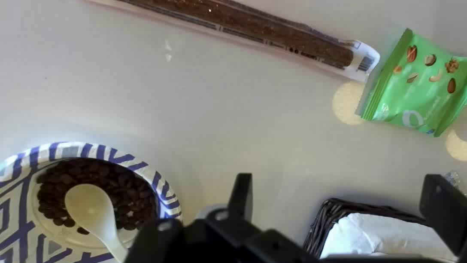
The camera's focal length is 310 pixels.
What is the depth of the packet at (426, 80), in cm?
28.8
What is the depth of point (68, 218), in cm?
28.6
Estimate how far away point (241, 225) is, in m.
0.111
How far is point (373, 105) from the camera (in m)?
0.314
